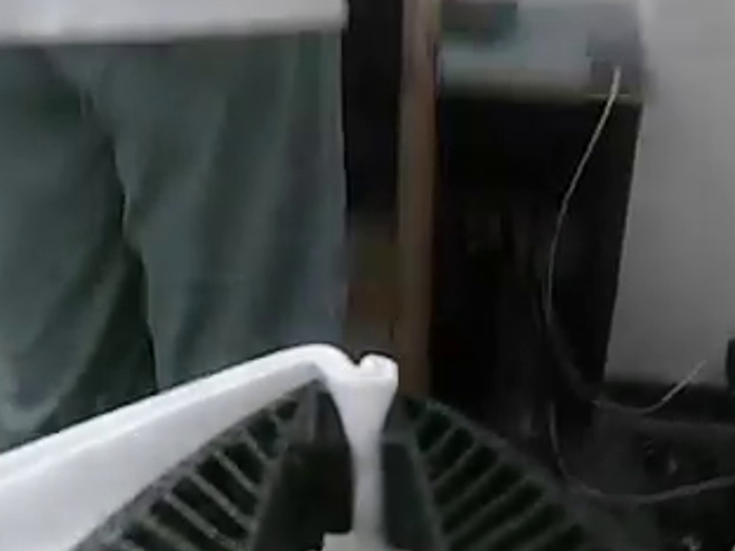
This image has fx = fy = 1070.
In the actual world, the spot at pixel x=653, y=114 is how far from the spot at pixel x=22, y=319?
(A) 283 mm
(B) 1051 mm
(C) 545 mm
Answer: B
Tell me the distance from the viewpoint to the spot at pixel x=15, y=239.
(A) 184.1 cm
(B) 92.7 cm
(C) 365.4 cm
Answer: B
